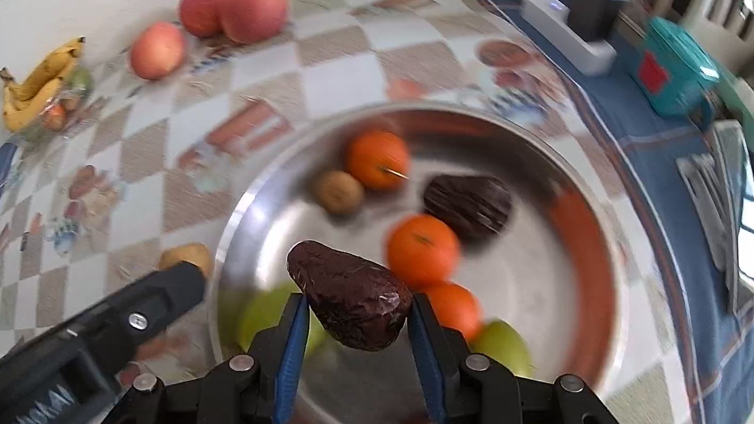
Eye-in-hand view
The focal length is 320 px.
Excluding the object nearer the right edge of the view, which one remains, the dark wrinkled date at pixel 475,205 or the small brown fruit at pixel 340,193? The small brown fruit.
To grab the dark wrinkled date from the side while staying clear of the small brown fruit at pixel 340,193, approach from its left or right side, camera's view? Right.
